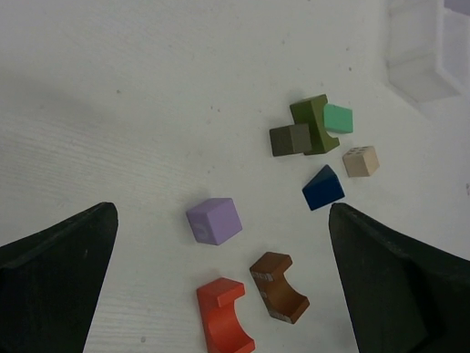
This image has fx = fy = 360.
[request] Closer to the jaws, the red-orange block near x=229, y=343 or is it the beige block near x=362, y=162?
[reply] The red-orange block
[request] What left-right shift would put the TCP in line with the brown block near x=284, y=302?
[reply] Right 53 millimetres
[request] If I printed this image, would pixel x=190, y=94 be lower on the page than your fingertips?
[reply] No
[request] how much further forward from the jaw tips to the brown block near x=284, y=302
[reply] 51 millimetres
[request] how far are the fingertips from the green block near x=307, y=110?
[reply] 256 millimetres
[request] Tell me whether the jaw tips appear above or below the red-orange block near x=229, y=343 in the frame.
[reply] Above
